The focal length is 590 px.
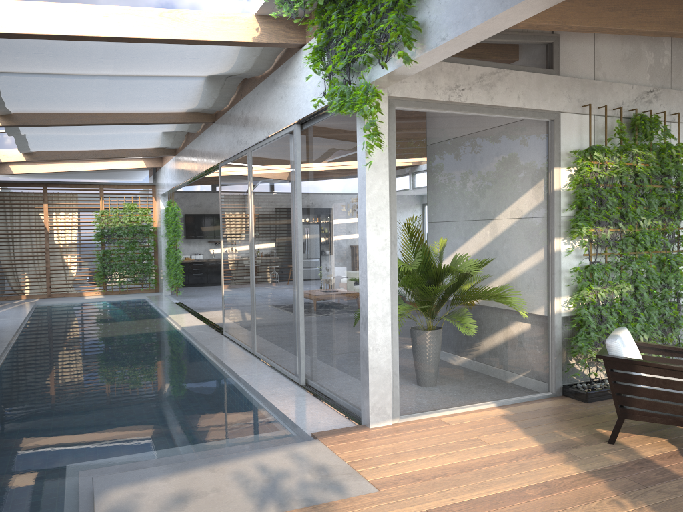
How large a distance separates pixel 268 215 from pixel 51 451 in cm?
349

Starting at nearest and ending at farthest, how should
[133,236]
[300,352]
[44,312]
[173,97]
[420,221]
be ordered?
[420,221]
[300,352]
[173,97]
[44,312]
[133,236]

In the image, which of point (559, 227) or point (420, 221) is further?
point (559, 227)

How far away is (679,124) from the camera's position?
5954 mm

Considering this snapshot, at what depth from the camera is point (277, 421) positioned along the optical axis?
5219mm

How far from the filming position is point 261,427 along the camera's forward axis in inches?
199

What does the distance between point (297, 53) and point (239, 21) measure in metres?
0.69

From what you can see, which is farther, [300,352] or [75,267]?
[75,267]

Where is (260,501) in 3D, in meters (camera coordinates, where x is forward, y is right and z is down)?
(3.47, -0.48, 1.44)

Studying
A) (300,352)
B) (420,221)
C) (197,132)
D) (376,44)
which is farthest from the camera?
(197,132)

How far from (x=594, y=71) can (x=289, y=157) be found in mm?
3124

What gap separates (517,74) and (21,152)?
10.2 m

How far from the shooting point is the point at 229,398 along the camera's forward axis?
600cm

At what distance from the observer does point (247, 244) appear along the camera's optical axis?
8030mm

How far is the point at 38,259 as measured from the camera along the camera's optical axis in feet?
52.0

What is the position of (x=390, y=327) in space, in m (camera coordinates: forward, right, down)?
(4.78, 0.40, 0.57)

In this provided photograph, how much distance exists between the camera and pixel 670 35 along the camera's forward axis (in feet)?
17.8

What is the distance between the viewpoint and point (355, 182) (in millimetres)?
5038

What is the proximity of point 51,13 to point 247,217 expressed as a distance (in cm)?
359

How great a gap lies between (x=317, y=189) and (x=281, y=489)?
10.0 ft

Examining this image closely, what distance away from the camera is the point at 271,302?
710cm

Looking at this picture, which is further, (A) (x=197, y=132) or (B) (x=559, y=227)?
(A) (x=197, y=132)

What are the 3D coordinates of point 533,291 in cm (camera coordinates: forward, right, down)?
(544, 177, 32)
